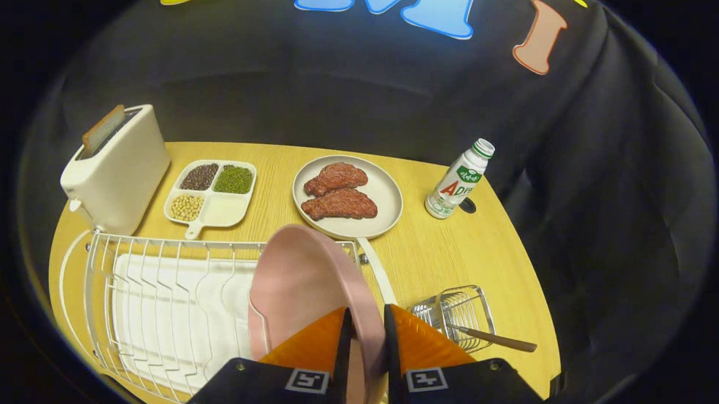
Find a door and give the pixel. I can't see the door here.
For the surface at column 318, row 336 and the surface at column 472, row 267, whose distance to the camera is larger? the surface at column 472, row 267
